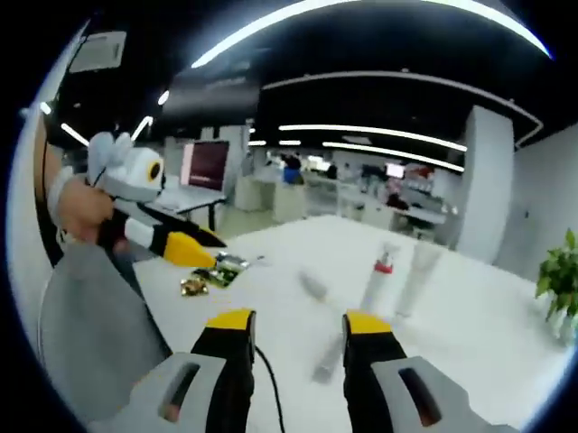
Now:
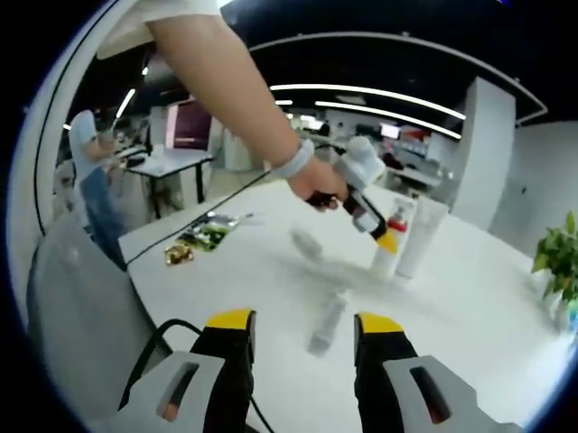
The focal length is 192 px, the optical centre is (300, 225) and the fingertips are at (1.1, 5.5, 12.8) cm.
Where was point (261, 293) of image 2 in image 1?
[270, 328]
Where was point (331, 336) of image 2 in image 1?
[333, 366]
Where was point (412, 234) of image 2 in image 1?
[410, 275]
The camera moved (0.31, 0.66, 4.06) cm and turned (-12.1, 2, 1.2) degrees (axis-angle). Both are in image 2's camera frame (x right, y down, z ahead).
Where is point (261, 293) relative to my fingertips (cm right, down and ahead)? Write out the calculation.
In image 1: (270, 328)
Lens distortion: too large to triangulate
Depth: about 29.8 cm
Right of the camera: about -6.4 cm
Down from the camera: about 11.2 cm
From the fingertips = (right, down, depth) - fingertips = (-6.4, 11.2, 29.8) - (1.1, 5.5, 12.8) = (-7.5, 5.7, 17.0) cm
Between the fingers? no
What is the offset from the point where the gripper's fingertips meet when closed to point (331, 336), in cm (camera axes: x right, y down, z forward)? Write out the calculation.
In image 1: (333, 366)
Lens distortion: too large to triangulate
Depth: about 21.4 cm
Right of the camera: about 4.0 cm
Down from the camera: about 14.3 cm
From the fingertips = (right, down, depth) - fingertips = (4.0, 14.3, 21.4) - (1.1, 5.5, 12.8) = (2.9, 8.8, 8.6) cm
Between the fingers? no
